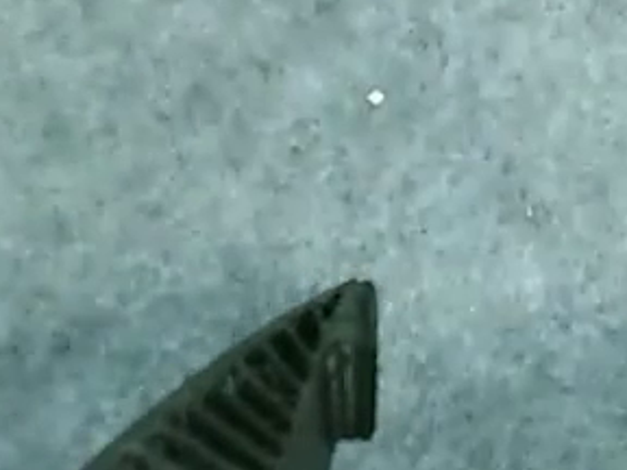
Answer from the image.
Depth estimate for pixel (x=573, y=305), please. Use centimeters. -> 13.4
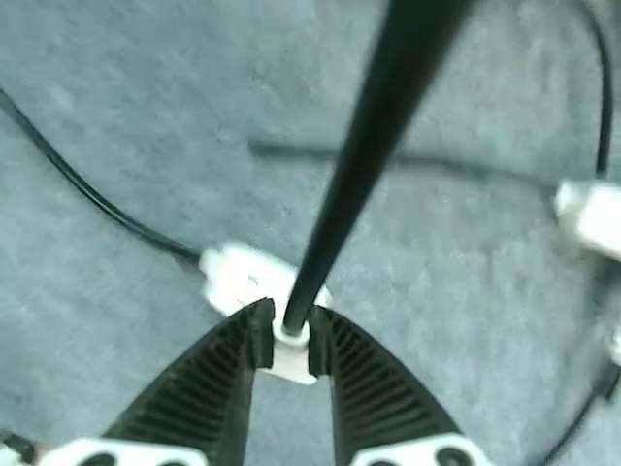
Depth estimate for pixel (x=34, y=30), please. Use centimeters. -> 20.3
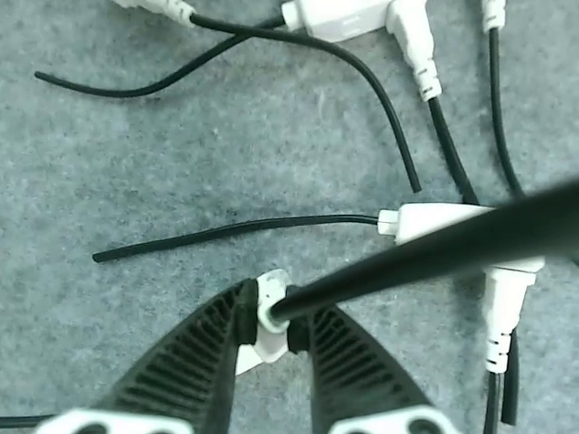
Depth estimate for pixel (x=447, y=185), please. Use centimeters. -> 16.8
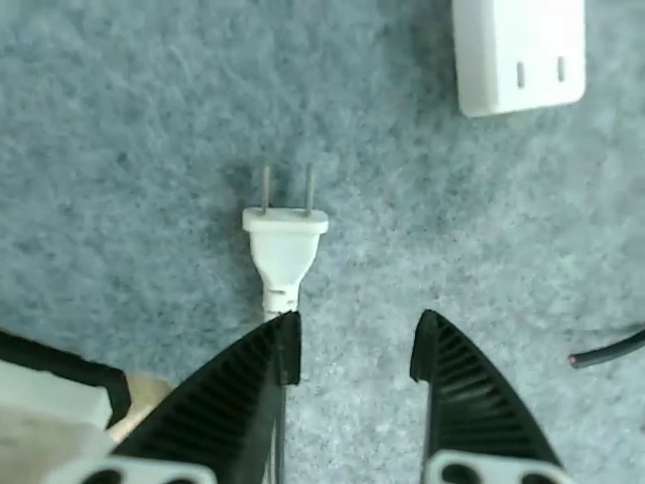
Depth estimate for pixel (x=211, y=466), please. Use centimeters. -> 7.9
